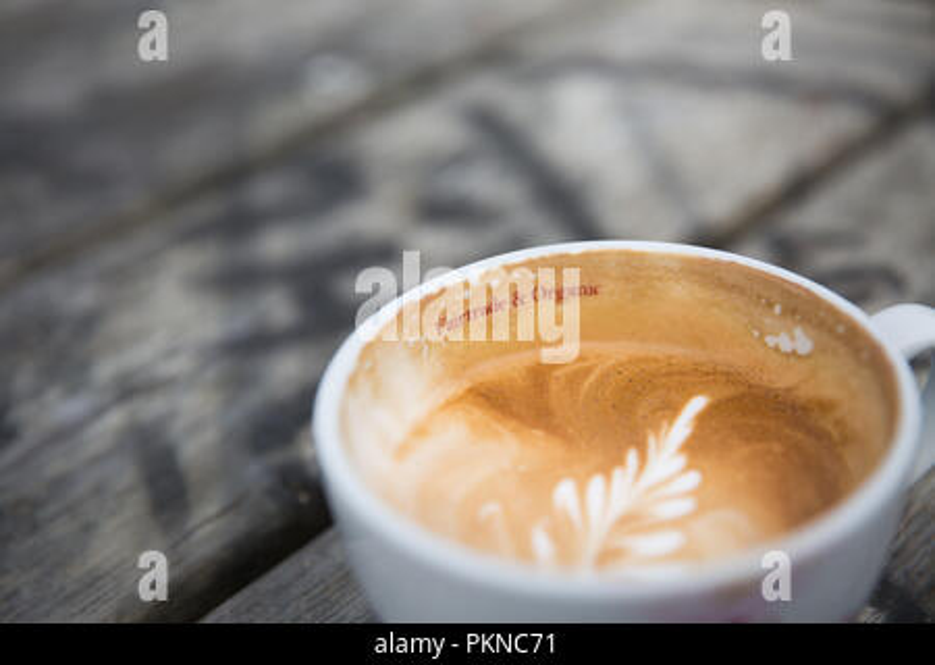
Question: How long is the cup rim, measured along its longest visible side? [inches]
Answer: 4in

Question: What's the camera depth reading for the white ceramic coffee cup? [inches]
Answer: 9in

